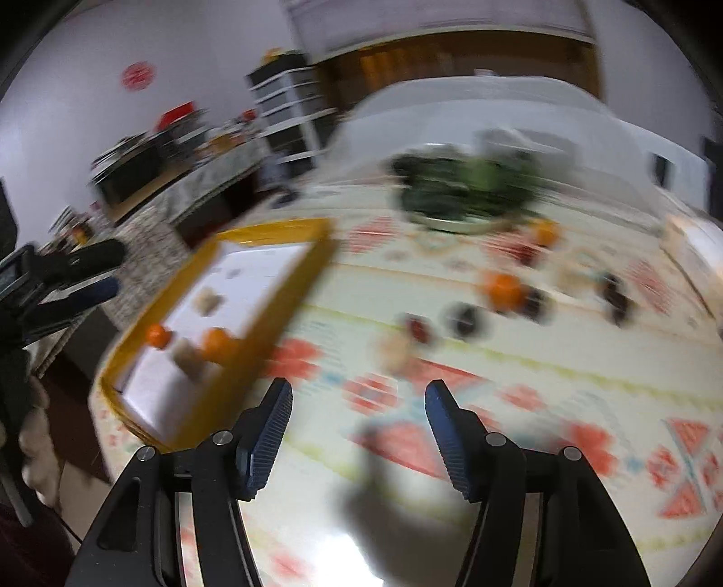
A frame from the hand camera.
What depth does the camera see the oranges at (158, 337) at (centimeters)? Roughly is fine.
The oranges at (158, 337) sits about 29 centimeters away.
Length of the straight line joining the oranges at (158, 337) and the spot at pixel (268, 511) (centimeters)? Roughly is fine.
The distance is about 27 centimeters.
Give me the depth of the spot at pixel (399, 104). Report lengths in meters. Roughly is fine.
0.43 meters or so.
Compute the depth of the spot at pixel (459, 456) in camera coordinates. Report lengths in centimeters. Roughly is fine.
The depth is 7 centimeters.
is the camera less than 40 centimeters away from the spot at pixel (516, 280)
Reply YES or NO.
YES
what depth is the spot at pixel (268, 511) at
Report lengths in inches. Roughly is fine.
Looks like 6 inches.
